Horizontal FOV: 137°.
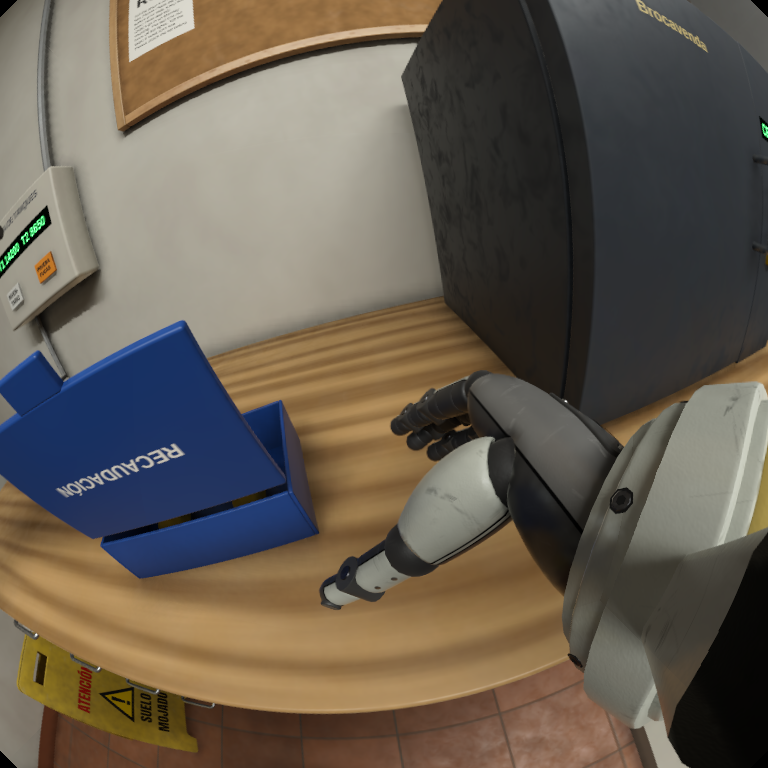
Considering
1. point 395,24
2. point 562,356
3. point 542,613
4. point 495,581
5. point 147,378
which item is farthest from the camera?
point 395,24

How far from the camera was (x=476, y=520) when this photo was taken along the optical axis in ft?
0.232

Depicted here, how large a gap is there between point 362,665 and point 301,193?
61.4 centimetres

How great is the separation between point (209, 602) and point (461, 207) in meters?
0.466

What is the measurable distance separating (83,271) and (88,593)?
58.1 centimetres

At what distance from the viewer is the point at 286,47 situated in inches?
12.05

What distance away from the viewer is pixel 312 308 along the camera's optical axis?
0.590 metres

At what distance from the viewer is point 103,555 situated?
0.205 m

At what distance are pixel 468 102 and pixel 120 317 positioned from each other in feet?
2.426

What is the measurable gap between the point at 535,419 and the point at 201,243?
2.051ft

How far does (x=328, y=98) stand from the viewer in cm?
38.9

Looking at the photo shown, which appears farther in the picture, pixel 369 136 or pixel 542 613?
pixel 369 136

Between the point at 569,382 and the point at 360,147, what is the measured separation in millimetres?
499

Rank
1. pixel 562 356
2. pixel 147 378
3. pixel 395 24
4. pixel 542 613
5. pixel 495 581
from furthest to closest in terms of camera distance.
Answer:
pixel 395 24 → pixel 562 356 → pixel 495 581 → pixel 542 613 → pixel 147 378

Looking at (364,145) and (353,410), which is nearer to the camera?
(353,410)

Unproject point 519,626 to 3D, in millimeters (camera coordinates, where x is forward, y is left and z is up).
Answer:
(131, -76, -135)

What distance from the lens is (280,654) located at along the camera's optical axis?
5.43 inches

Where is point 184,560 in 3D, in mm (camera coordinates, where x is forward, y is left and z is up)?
(189, 156, -138)

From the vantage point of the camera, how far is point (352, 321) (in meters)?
0.578

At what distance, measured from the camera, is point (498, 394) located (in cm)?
9.1

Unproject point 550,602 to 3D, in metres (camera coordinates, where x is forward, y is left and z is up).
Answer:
(0.137, -0.096, -0.126)

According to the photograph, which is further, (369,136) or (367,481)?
(369,136)

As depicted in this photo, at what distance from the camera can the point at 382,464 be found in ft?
0.873
